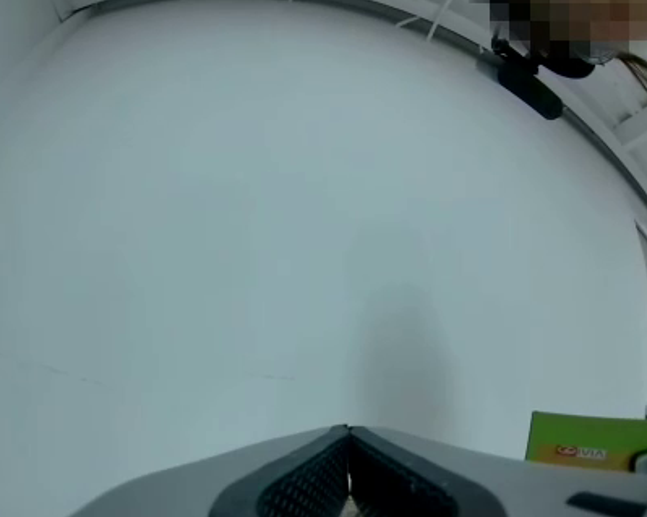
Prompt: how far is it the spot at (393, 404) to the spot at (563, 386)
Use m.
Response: 0.657

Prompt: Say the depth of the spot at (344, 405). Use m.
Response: 0.437

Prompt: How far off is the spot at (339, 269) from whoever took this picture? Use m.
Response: 0.535

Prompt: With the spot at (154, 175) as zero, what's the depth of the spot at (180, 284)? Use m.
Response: -0.073

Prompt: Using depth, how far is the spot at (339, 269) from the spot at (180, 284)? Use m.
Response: 0.338

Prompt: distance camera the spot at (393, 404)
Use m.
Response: 0.449

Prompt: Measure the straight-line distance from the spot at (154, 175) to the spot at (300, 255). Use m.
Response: 0.419

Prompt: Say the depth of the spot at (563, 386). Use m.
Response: 0.515

